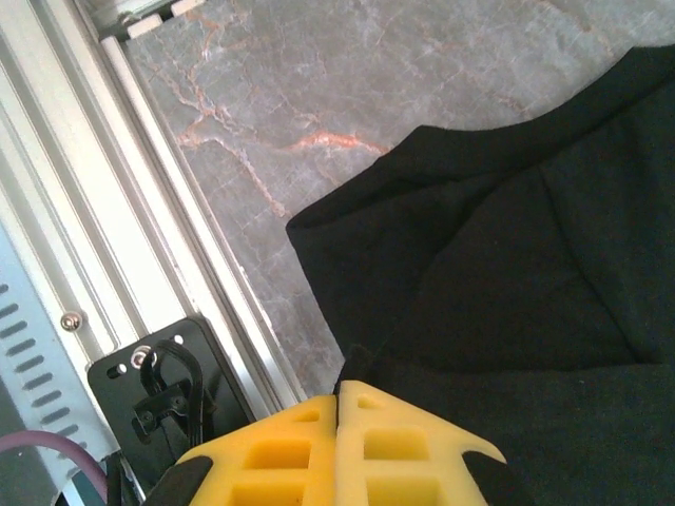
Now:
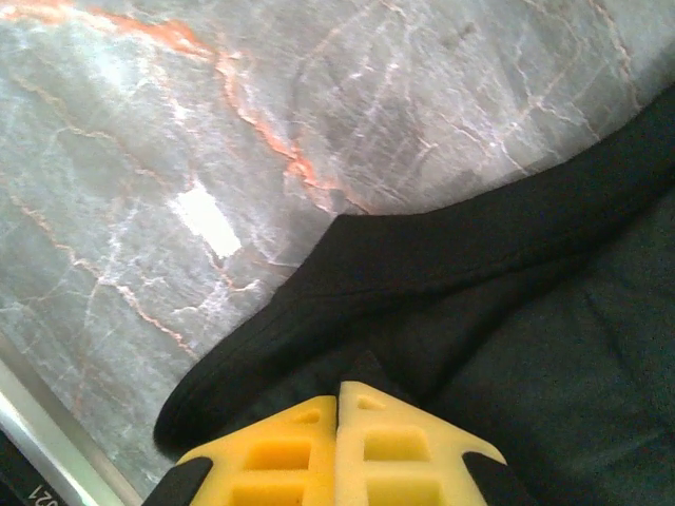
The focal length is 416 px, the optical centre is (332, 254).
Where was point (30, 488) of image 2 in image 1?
hidden
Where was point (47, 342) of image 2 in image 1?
[293, 324]
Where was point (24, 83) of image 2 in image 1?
[322, 174]
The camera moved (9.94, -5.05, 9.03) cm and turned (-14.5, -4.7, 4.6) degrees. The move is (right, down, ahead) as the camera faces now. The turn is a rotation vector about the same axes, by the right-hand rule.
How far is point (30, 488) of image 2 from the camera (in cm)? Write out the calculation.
Same point in image 1: hidden, so can't triangulate
Depth by eye ≈ 15.8 cm
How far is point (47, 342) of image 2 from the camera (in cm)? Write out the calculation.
Same point in image 1: (293, 324)
Lens distortion: small
With the camera's turn undone = (293, 324) rotated by (14.5, 4.7, -4.6) degrees = (329, 219)
Disparity in x = 329 - 47 = 282 px
Pixels from centre = 329 - 332 = -3 px
Depth = (focal length × move right - pixels from centre × move ahead) / disparity = (416 × 9.94 - (-3) × 9.03) / 282 = (4135.04 - (-27.09)) / 282 = 4162.13 / 282 = 14.8 cm
